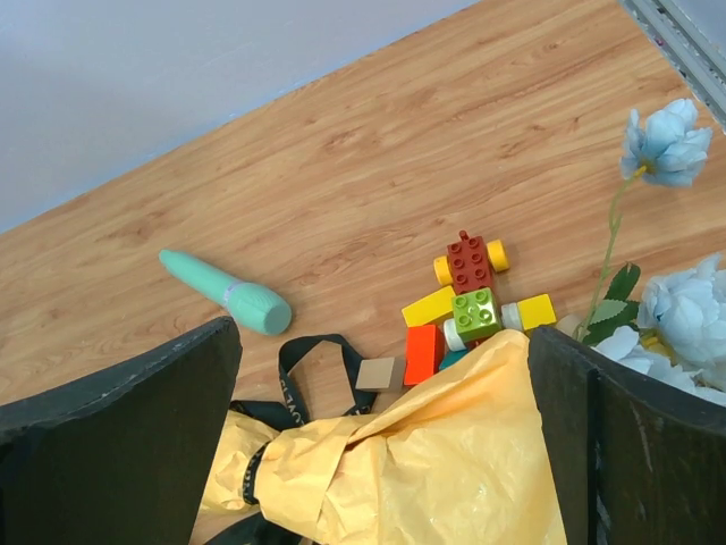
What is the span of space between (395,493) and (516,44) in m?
0.51

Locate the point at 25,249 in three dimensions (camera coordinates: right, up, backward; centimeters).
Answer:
(-54.8, 3.8, -83.3)

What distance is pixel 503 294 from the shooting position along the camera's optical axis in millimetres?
412

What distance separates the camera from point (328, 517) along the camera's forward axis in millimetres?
318

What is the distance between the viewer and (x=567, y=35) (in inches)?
20.95

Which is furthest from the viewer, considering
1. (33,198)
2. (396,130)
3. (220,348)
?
(33,198)

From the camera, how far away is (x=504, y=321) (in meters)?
0.37

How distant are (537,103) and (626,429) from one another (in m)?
0.49

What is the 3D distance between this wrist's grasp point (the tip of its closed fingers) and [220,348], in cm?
4.7

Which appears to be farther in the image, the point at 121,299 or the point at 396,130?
the point at 121,299

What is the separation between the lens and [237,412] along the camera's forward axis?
0.46 meters

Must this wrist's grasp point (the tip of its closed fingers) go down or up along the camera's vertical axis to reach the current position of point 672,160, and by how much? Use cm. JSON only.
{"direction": "up", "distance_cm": 8.8}

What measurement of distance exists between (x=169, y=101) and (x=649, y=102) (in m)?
0.63

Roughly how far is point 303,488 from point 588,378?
276 mm

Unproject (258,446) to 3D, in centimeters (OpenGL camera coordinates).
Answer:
(-8.0, -13.4, -38.2)

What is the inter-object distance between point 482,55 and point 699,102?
0.833 ft

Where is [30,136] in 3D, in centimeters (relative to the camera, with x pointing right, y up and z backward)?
(-49.5, 20.3, -76.1)

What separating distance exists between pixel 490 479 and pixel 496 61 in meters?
0.48

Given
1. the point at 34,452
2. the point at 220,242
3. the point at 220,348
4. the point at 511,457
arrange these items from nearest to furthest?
the point at 34,452
the point at 220,348
the point at 511,457
the point at 220,242

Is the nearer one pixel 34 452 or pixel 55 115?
pixel 34 452

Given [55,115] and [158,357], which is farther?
[55,115]

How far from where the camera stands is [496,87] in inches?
21.29

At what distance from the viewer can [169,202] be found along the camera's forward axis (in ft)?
2.35

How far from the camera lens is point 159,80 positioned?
27.61 inches

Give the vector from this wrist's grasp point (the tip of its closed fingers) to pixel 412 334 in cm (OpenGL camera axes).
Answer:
(3.6, -3.4, -25.5)

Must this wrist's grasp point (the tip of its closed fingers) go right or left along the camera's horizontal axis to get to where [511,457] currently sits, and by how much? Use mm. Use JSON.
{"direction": "right", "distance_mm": 73}

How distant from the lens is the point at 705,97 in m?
0.43
